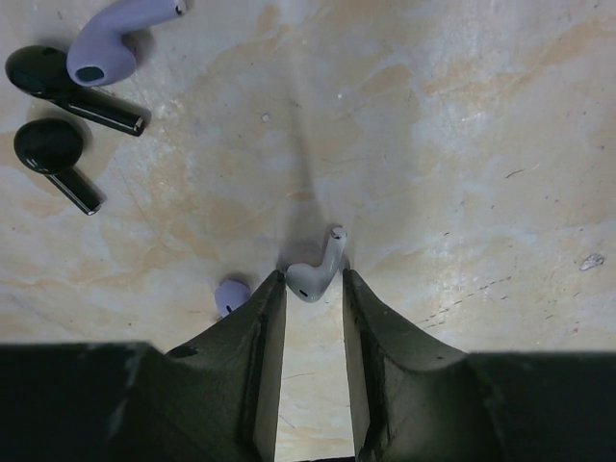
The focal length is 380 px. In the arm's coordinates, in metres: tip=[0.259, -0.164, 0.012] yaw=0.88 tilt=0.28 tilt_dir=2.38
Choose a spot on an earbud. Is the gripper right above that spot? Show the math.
Earbud: pixel (309, 281)
Where the gripper would land: (315, 279)
Offset right in the picture ≈ -0.003 m
Offset up in the picture ≈ 0.003 m
Picture right, in the arm's axes = (cos(yaw), sin(yaw)) = (cos(0.88), sin(0.88)) = (0.637, 0.771)
Picture up, in the arm's axes = (-sin(yaw), cos(yaw)) = (-0.771, 0.637)
Move = offset right × picture right + offset up × picture up = -0.003 × (0.637, 0.771) + 0.003 × (-0.771, 0.637) = (-0.004, 0.000) m
New position = tip + move = (0.259, -0.164) + (-0.004, 0.000) = (0.255, -0.164) m
Distance to move = √((-0.004)² + 0.000²) = 0.004 m
Lined up (within 0.02 m)? 0.004 < 0.02, so yes
